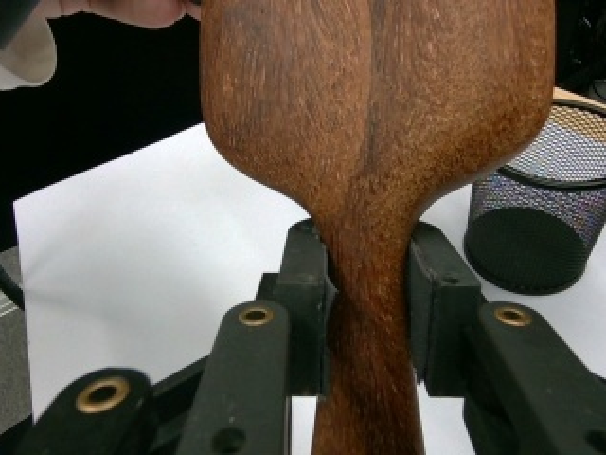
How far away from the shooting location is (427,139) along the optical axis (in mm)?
68

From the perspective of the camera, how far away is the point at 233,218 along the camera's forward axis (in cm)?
37.5

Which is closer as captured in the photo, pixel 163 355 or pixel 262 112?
pixel 262 112

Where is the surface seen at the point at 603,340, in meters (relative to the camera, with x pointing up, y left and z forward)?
(-0.068, -0.181, 0.236)

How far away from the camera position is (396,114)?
0.069m

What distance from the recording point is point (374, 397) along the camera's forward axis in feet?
0.251

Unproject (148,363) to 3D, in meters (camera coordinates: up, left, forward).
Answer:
(-0.091, 0.103, 0.282)

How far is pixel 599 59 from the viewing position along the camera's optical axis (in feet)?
4.866

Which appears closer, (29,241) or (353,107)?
(353,107)

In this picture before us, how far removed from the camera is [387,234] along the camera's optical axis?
0.071 meters

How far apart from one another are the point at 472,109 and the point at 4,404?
1.364m

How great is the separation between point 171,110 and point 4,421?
0.885m

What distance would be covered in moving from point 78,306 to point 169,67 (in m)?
0.561

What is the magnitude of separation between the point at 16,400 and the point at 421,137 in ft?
4.399

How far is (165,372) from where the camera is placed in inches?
10.82

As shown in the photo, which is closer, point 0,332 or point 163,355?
point 163,355

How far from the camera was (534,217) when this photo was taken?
223 millimetres

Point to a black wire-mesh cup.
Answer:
(555, 203)
